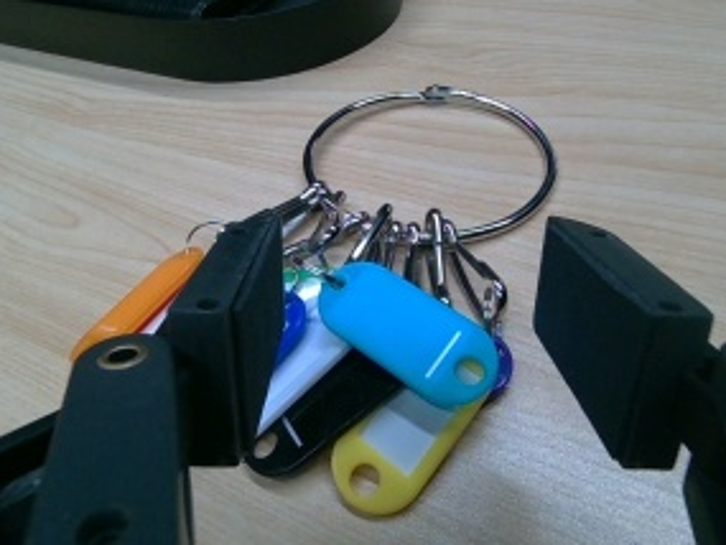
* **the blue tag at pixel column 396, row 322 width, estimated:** 1.9 cm.
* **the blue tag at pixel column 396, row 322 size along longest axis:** 4.7 cm.
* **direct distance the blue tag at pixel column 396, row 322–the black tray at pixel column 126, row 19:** 20.6 cm.
